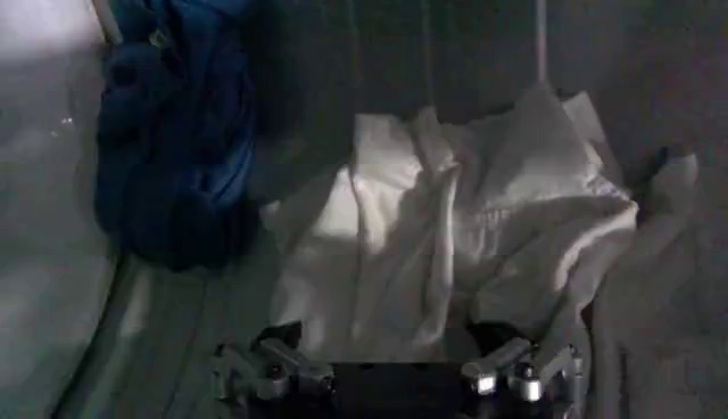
| farther object (the spot at pixel x=286, y=27 | the spot at pixel x=443, y=52) | The spot at pixel x=286, y=27 |
| farther object (the spot at pixel x=655, y=107 | the spot at pixel x=395, y=77) | The spot at pixel x=395, y=77 |
| the spot at pixel x=587, y=18 camera distance | 244 millimetres |
| the spot at pixel x=516, y=60 depth estimate | 258 millimetres |
| the spot at pixel x=531, y=64 distance from viewpoint | 255 millimetres |
| d(the spot at pixel x=443, y=52, the spot at pixel x=395, y=77) | 39 millimetres |
| distance the spot at pixel x=286, y=27 to the spot at pixel x=587, y=18 | 229 millimetres |
